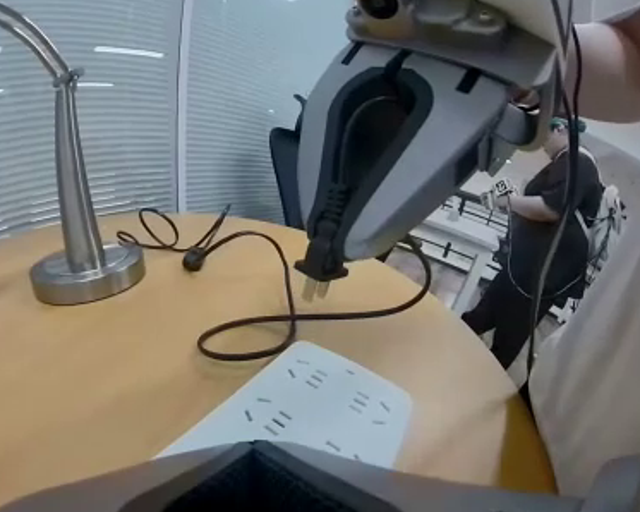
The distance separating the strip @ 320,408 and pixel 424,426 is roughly 3 in.
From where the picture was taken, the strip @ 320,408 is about 5 in away.
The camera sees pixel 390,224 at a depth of 4 in.
